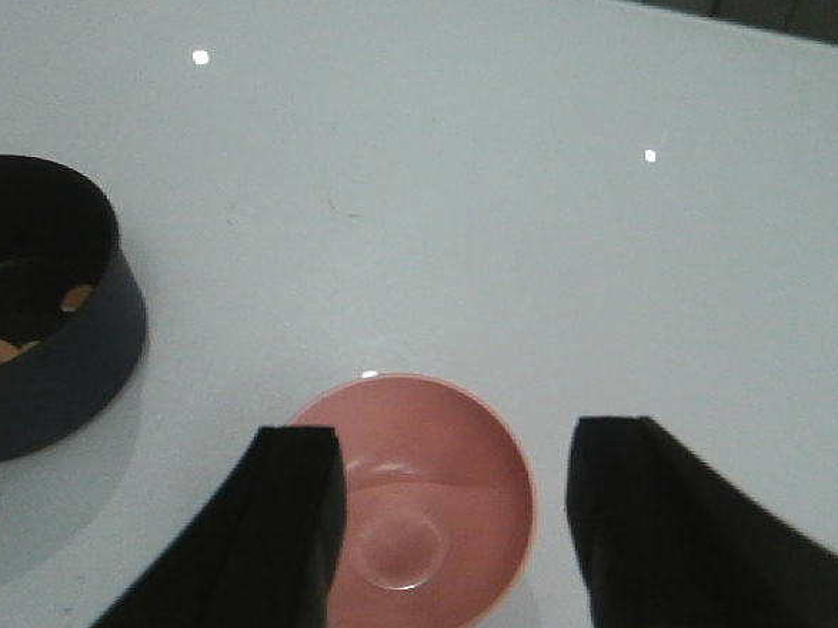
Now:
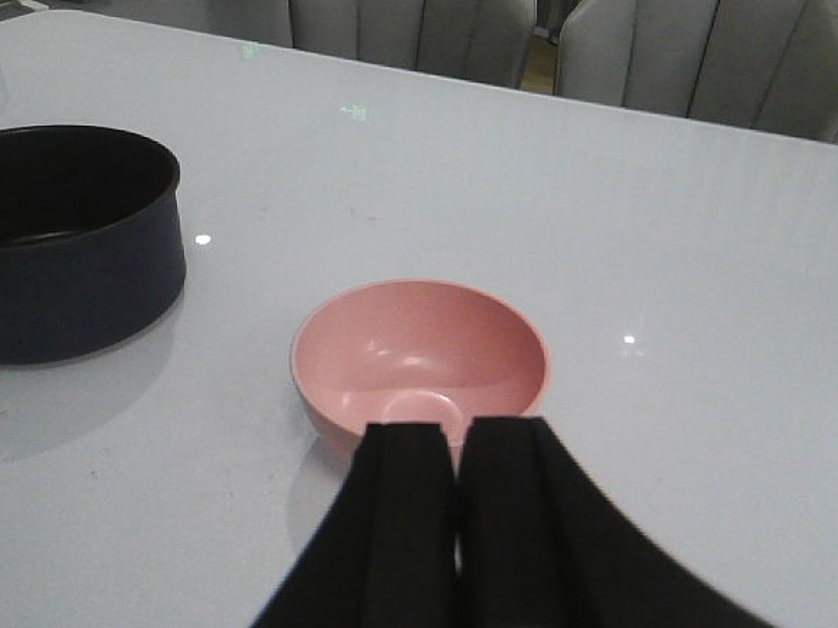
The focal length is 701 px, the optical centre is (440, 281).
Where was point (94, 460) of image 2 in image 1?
[67, 590]
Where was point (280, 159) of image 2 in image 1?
[249, 121]
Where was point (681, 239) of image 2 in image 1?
[699, 228]
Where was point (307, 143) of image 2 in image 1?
[279, 92]
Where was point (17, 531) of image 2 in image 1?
out of view
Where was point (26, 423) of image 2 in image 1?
out of view
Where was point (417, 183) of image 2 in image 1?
[404, 152]
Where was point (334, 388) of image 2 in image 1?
hidden
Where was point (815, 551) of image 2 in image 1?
out of view
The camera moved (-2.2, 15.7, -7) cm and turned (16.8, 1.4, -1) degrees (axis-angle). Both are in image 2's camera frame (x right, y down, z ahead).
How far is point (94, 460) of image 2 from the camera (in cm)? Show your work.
Same point in image 1: (67, 590)
Lens distortion: small
With the camera's turn undone = (67, 590) rotated by (-16.8, -1.4, 1) degrees = (-44, 881)
Parallax in y = 881 - 460 = 421 px
Pixels from centre = 881 - 281 = 600 px
Depth = (focal length * move down - pixels from centre * move ahead) / parallax = (701 * 15.7 - 600 * (-7)) / 421 = (11005.7 - (-4200)) / 421 = 15205.7 / 421 = 36.1 cm
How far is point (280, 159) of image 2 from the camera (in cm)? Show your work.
Same point in image 1: (249, 121)
Lens distortion: small
With the camera's turn undone = (249, 121) rotated by (-16.8, -1.4, 1) degrees = (236, 326)
Parallax in y = 326 - 159 = 167 px
Pixels from centre = 326 - 281 = 45 px
Depth = (focal length * move down - pixels from centre * move ahead) / parallax = (701 * 15.7 - 45 * (-7)) / 167 = (11005.7 - (-315)) / 167 = 11320.7 / 167 = 67.8 cm
